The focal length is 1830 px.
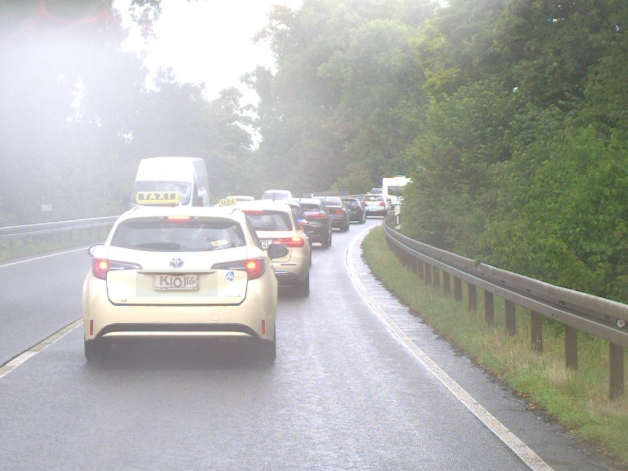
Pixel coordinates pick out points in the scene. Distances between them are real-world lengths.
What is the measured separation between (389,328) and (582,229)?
3.06 m

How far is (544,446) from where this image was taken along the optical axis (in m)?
11.3

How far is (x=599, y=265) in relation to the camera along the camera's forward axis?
65.4 ft

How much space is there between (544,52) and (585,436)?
3340 centimetres

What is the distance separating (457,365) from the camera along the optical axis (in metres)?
16.6

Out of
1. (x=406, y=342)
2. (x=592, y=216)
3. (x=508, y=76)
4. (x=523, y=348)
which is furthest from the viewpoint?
(x=508, y=76)

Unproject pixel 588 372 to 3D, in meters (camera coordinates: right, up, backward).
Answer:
(2.29, -1.14, -15.38)

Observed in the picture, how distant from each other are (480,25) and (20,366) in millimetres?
30575

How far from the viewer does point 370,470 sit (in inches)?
407

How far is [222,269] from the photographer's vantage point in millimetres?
15686

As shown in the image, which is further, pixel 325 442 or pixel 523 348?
pixel 523 348

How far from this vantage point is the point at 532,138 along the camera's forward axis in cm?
3533

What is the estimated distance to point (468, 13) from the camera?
4563 cm

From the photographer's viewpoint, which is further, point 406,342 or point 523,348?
point 406,342

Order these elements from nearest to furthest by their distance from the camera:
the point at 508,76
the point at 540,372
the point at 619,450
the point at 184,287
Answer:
1. the point at 619,450
2. the point at 540,372
3. the point at 184,287
4. the point at 508,76

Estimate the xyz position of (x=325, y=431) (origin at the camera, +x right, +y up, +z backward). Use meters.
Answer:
(0.07, -1.26, -11.86)

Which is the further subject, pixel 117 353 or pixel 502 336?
pixel 502 336

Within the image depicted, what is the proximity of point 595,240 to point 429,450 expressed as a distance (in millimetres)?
11492

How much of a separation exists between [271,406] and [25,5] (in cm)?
4806

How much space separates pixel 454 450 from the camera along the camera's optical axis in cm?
1103

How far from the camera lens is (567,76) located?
43542 mm

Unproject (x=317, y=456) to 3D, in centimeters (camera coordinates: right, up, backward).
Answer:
(2, -129, -1072)

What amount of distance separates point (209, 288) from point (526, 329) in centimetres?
492
